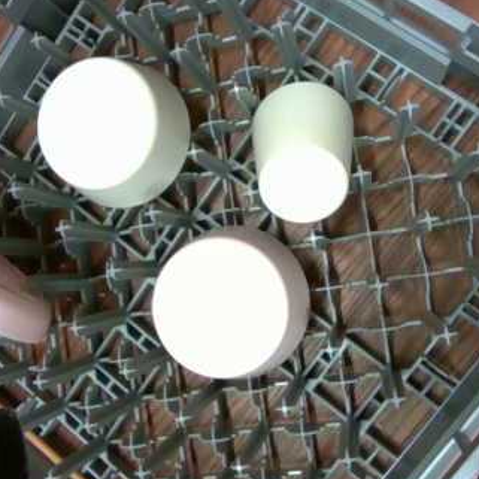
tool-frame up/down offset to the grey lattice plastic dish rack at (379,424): 8.5 inches down
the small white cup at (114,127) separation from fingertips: 12.2 inches
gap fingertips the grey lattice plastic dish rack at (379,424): 13.1 inches
